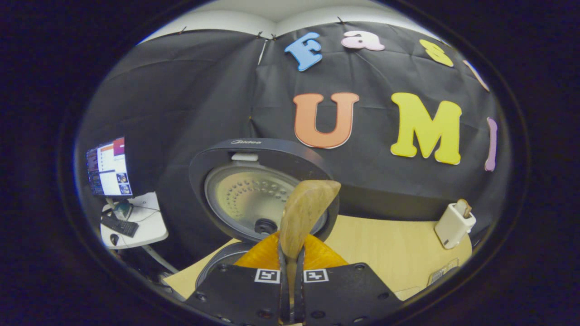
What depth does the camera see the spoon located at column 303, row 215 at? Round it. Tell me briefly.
About 10 cm from the camera.
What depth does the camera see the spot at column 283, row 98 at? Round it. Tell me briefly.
About 76 cm from the camera.
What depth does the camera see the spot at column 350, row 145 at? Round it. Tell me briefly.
About 62 cm from the camera.
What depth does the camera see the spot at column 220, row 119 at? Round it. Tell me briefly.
About 76 cm from the camera.
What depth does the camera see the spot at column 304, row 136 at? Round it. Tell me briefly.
About 74 cm from the camera.
